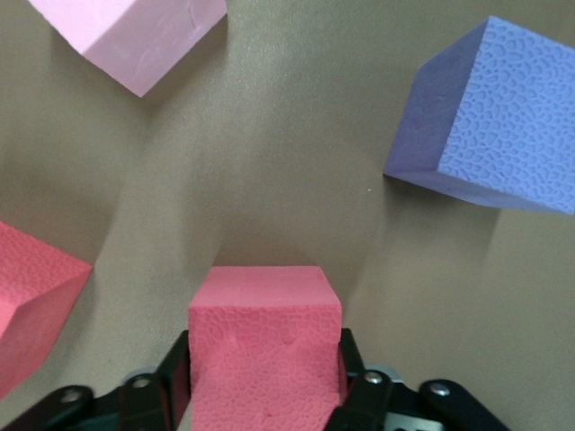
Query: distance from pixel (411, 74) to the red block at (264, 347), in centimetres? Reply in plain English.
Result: Close to 15.6 centimeters.
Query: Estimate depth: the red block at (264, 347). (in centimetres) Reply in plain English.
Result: About 13.2 centimeters from the camera.
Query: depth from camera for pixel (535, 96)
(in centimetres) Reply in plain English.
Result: About 13.1 centimeters.
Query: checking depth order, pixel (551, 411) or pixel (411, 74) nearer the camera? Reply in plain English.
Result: Looks like pixel (411, 74).
